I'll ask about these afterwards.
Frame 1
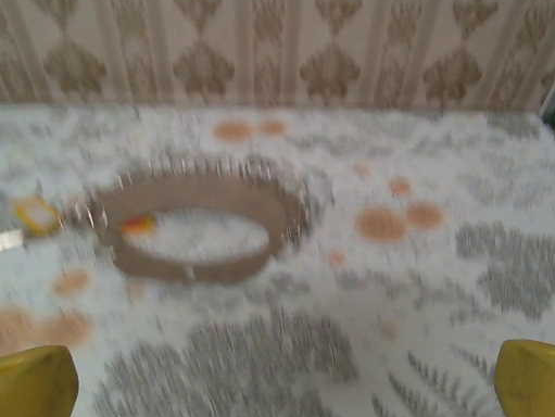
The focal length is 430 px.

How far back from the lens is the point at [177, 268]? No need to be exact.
31 centimeters
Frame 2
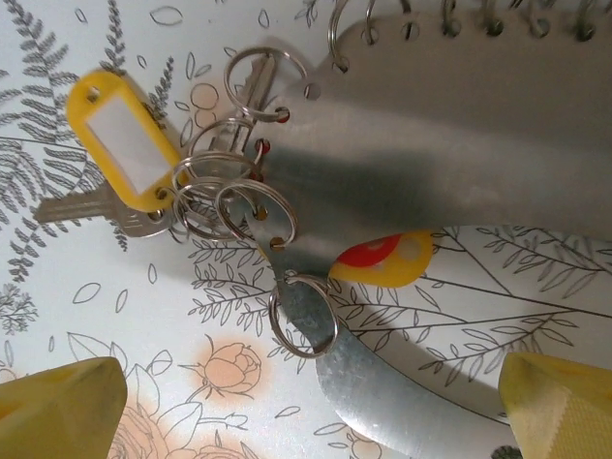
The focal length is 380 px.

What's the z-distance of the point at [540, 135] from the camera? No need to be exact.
9 centimeters
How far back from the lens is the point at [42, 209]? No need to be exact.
13 centimeters
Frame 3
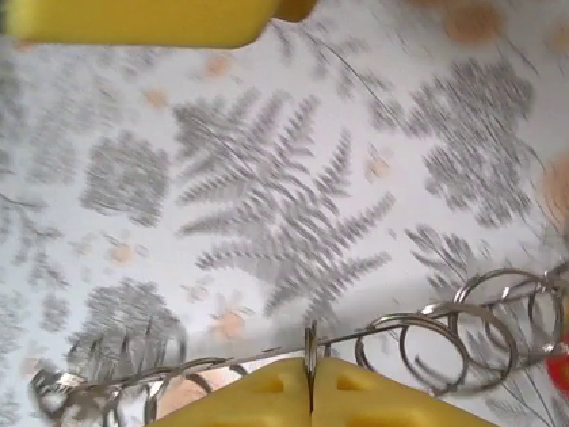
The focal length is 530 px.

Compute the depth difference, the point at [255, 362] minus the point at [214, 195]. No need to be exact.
-4 centimeters
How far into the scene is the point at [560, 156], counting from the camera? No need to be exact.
22 centimeters
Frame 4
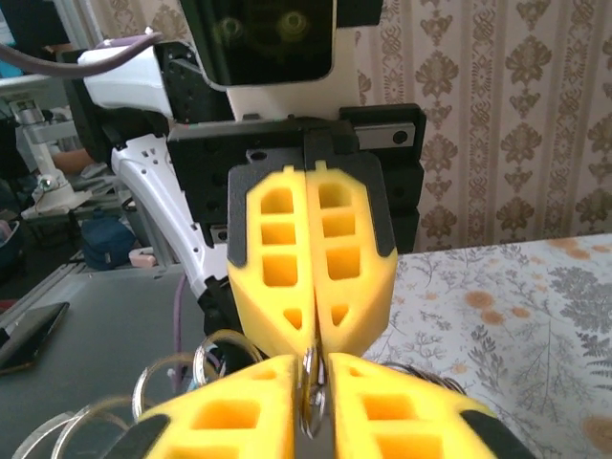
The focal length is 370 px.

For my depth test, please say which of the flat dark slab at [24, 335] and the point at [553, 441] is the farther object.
the flat dark slab at [24, 335]
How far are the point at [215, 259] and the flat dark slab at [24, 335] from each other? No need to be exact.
44 centimeters
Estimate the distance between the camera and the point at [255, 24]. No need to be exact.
11 centimeters
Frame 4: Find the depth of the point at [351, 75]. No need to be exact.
14 centimeters
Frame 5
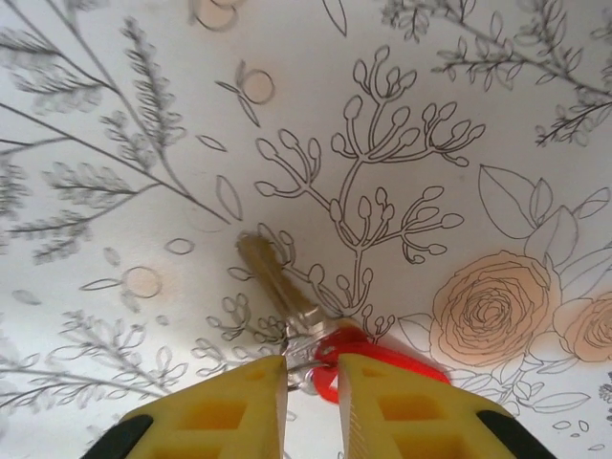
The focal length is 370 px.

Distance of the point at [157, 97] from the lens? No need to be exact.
8 centimeters
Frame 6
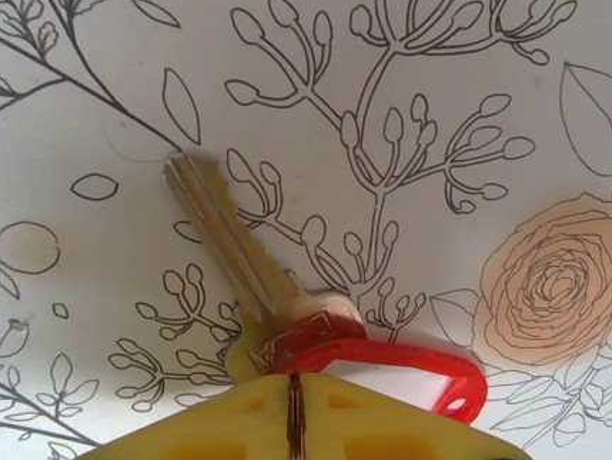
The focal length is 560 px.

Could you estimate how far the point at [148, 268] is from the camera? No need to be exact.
9 centimeters
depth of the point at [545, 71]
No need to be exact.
9 centimeters
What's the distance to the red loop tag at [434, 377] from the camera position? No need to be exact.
11 centimeters
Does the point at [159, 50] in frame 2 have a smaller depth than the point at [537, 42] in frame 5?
no
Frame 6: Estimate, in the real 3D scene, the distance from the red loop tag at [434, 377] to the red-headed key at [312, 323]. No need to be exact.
3 centimeters
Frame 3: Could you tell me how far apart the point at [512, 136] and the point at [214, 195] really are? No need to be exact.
15 centimeters
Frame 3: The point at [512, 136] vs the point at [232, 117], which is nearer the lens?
the point at [512, 136]
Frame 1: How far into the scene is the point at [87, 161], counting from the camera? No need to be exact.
39 centimeters
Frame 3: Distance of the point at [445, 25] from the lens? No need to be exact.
26 centimeters
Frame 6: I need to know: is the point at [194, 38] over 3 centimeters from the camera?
yes
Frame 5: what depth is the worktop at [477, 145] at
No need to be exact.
9 centimeters
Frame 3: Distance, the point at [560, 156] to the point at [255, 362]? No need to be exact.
16 centimeters
